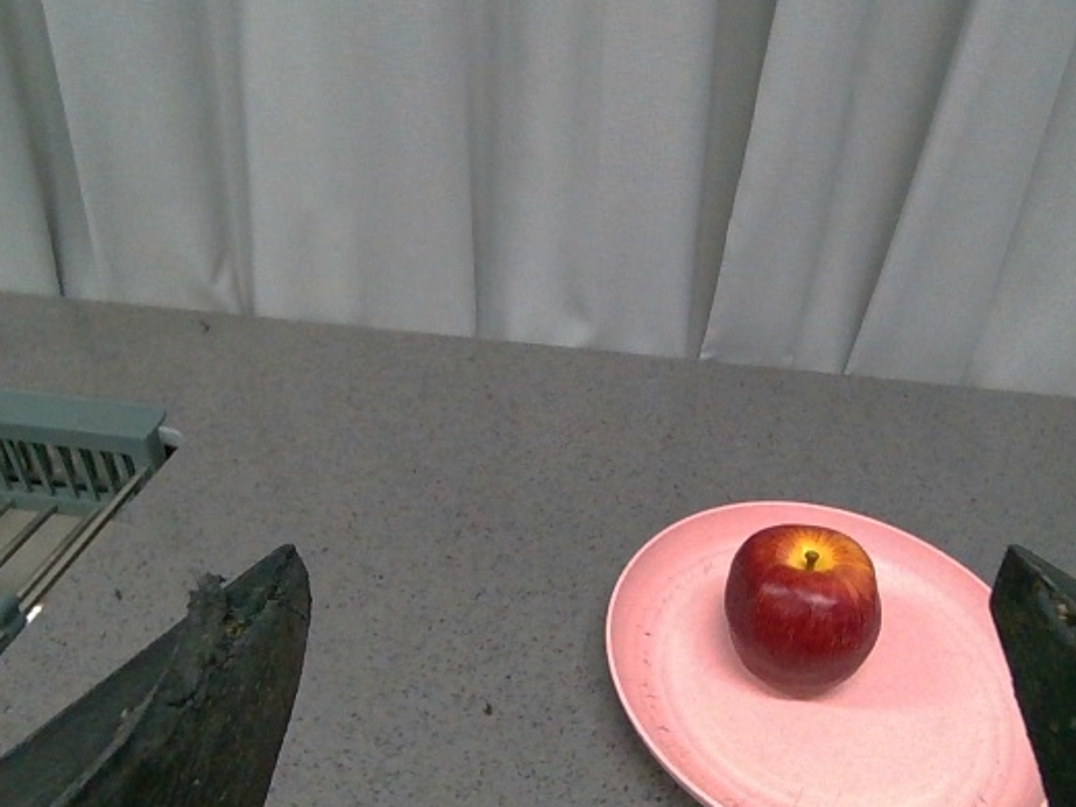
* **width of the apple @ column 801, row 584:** 7 centimeters
